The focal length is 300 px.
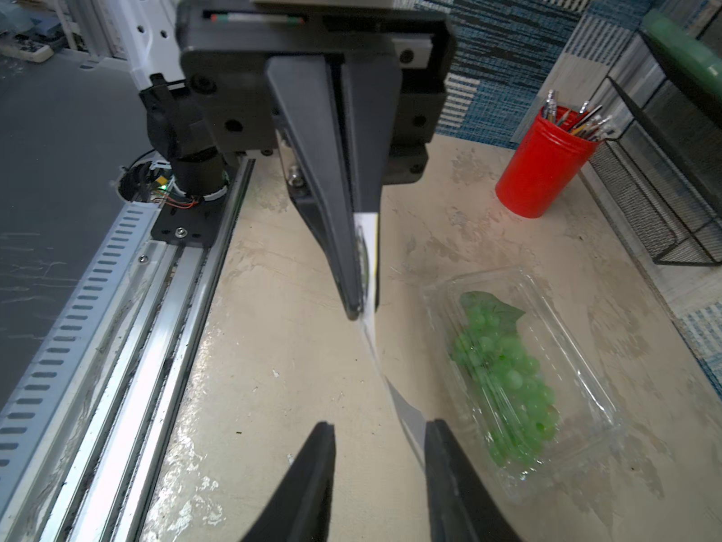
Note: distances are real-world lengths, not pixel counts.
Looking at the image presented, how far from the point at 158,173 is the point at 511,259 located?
22.00 inches

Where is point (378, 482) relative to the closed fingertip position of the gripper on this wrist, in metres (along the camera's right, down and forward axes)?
(0.011, 0.141, 0.201)

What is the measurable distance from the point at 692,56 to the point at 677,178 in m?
0.221

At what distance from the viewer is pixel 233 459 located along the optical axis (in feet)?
0.955

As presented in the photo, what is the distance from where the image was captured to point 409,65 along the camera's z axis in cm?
13.4

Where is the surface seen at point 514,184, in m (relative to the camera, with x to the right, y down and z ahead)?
(0.287, -0.149, 0.546)

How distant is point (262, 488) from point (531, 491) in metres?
0.271

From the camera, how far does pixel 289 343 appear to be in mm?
359

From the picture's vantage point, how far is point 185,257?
400mm

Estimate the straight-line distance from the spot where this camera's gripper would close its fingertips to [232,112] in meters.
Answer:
0.137

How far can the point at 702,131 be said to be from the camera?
18.95 inches

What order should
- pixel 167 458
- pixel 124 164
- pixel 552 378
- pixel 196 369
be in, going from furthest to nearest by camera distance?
1. pixel 124 164
2. pixel 552 378
3. pixel 196 369
4. pixel 167 458

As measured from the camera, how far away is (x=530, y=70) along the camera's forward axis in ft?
2.041

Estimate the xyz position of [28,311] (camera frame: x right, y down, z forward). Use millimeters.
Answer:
(-336, 38, 333)

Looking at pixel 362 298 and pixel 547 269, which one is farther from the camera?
pixel 547 269

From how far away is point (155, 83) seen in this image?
1.057 feet

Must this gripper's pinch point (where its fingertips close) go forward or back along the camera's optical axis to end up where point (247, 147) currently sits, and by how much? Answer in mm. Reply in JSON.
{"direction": "forward", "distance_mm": 61}

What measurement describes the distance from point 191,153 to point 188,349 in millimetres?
214

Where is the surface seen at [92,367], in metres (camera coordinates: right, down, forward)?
(-0.259, 0.088, 0.315)

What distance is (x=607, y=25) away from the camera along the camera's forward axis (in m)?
0.557

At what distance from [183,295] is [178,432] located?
142 millimetres

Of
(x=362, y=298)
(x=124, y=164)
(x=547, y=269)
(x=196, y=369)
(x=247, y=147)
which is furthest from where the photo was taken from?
(x=547, y=269)

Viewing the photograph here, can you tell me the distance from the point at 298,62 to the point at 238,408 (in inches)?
11.78

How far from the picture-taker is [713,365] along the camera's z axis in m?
0.448

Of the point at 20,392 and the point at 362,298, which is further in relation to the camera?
the point at 20,392

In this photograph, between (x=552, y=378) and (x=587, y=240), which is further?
(x=587, y=240)

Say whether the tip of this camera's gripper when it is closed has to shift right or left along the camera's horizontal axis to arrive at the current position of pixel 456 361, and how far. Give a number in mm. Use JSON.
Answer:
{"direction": "right", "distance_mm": 112}
